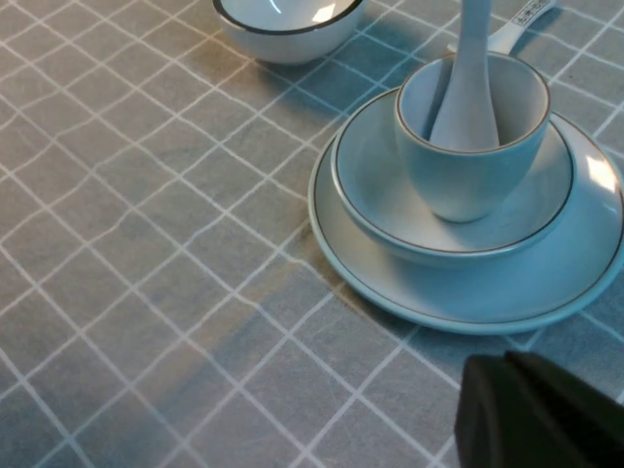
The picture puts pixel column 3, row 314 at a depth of 34.9 cm.
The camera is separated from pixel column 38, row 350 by 33.4 cm.
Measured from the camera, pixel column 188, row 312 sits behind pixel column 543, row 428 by 25.4 cm.
